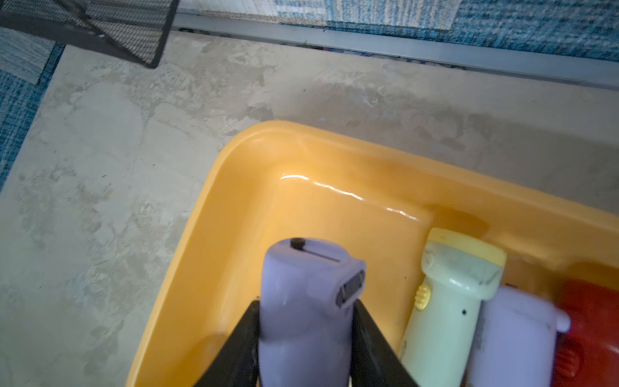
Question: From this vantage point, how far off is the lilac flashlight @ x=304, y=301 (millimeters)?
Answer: About 73 millimeters

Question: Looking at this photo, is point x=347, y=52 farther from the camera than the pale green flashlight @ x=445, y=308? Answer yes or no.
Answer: Yes

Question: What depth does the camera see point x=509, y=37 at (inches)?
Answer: About 8.1 inches

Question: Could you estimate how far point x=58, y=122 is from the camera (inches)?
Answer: About 13.9 inches

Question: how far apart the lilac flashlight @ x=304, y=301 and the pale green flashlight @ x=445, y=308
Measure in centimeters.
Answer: About 12.3 centimeters

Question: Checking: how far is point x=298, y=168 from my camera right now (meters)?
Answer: About 0.212 meters

